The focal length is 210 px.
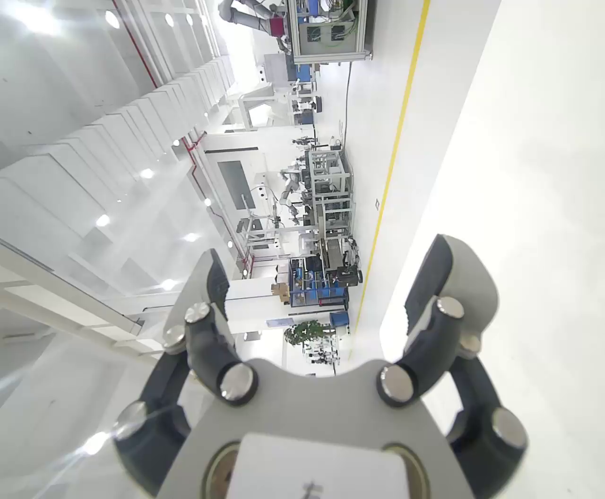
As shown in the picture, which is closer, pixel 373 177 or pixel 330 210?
pixel 373 177

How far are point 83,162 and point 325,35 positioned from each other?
10.519 feet

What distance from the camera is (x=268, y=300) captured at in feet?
18.581

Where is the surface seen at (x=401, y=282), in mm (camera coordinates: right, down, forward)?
(219, 132, 566)

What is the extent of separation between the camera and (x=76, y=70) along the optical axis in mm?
2799

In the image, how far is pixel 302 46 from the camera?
2.356m

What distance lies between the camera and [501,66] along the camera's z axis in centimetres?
23.4

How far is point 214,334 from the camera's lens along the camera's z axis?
0.075 meters

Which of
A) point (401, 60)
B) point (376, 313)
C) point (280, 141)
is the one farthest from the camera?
point (280, 141)

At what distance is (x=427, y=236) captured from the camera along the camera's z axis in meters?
0.418

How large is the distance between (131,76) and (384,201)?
4729 millimetres

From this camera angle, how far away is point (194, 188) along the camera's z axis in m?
5.490

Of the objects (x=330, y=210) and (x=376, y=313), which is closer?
(x=376, y=313)

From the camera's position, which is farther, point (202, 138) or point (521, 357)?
point (202, 138)

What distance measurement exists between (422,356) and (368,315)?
155.68 inches

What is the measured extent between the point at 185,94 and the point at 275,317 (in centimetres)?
518.1

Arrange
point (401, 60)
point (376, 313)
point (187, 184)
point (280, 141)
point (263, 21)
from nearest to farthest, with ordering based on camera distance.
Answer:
1. point (401, 60)
2. point (263, 21)
3. point (376, 313)
4. point (187, 184)
5. point (280, 141)

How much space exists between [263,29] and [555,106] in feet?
11.198

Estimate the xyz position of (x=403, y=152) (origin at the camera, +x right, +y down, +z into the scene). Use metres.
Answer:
(0.766, -0.746, 1.928)

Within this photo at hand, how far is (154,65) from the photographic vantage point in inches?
148.64

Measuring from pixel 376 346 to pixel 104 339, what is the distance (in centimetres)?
478.7

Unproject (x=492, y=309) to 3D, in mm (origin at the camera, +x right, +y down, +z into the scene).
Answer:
(62, 28, 76)

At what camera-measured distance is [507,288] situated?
254mm
